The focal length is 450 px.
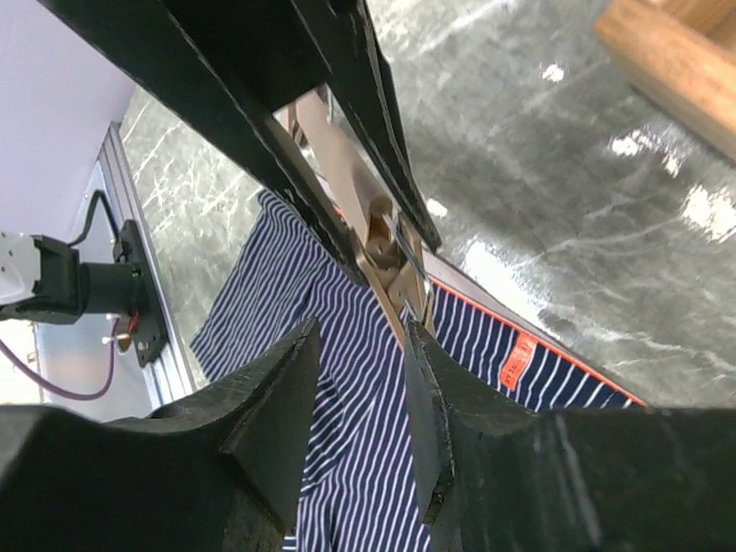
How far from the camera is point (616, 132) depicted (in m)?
0.210

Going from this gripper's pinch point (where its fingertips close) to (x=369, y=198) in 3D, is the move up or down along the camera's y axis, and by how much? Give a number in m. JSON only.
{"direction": "up", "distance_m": 0.048}

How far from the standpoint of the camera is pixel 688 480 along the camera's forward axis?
0.100 feet

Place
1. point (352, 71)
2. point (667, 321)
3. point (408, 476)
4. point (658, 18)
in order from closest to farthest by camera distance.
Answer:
point (352, 71) < point (658, 18) < point (667, 321) < point (408, 476)

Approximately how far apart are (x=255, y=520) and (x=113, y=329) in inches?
25.48

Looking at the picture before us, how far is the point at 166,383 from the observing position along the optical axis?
518 mm

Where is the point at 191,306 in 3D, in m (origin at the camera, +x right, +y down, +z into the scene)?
(-0.200, 0.036, 0.488)

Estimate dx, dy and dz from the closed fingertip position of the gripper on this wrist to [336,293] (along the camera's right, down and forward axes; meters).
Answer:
(-0.023, -0.004, 0.173)

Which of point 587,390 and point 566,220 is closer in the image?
point 587,390

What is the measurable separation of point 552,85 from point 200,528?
0.245m

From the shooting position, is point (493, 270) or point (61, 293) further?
point (61, 293)

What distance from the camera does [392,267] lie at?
0.161 meters

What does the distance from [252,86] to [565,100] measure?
158mm

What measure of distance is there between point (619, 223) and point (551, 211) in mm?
33

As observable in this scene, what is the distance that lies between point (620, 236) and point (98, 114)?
2.440 ft

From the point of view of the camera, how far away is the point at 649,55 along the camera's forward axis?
0.511 ft

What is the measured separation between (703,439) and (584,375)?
190 mm

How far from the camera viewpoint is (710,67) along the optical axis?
0.472 feet

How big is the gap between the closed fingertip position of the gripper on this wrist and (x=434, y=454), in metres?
0.074

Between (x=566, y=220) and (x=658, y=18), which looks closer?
(x=658, y=18)

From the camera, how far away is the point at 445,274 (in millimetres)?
268

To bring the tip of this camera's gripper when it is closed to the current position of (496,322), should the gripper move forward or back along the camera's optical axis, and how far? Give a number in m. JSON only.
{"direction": "forward", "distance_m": 0.091}

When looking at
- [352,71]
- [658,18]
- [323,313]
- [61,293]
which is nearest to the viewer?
[352,71]

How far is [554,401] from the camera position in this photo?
0.692ft

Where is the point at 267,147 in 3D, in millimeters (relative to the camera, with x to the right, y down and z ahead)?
(-30, -35, 126)

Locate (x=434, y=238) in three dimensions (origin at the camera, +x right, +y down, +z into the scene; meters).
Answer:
(0.019, -0.012, 0.153)

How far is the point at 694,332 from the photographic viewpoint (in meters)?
0.186
